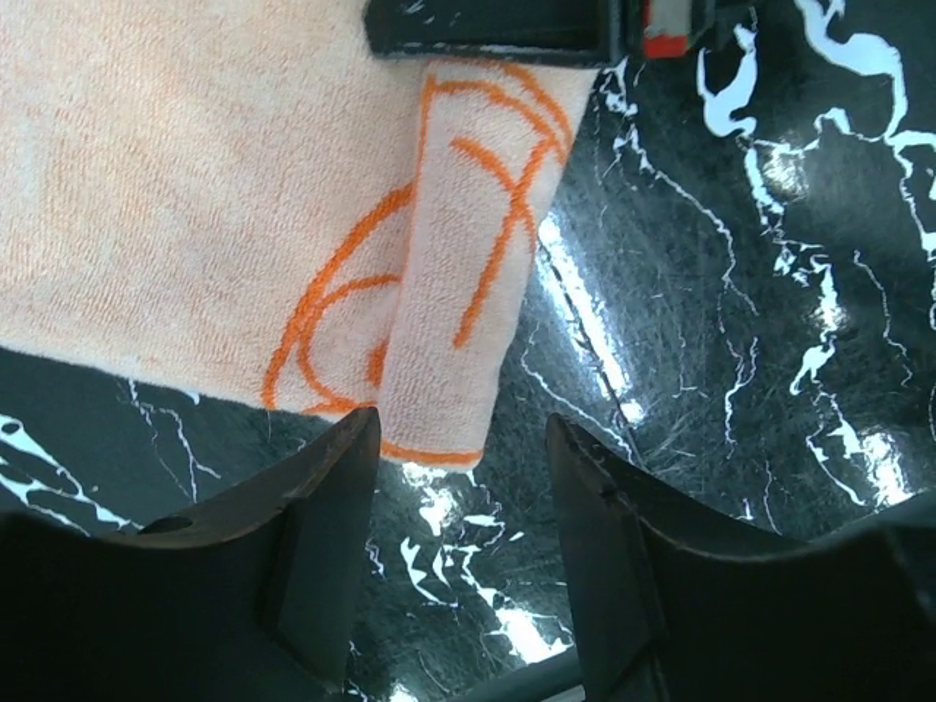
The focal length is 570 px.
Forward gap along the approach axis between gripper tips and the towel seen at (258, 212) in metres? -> Approx. 0.061 m
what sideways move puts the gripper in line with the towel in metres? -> 0.062 m left
